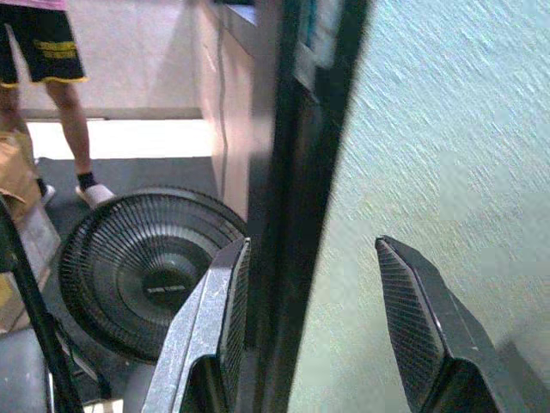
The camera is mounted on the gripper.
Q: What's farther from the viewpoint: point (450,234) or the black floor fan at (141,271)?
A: The black floor fan at (141,271)
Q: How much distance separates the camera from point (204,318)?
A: About 7.5 centimetres
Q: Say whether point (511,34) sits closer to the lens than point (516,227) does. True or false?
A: True
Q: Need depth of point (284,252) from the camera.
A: About 30.4 centimetres
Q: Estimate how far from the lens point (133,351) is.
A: About 61.5 centimetres
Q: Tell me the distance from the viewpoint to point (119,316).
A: About 61.4 centimetres
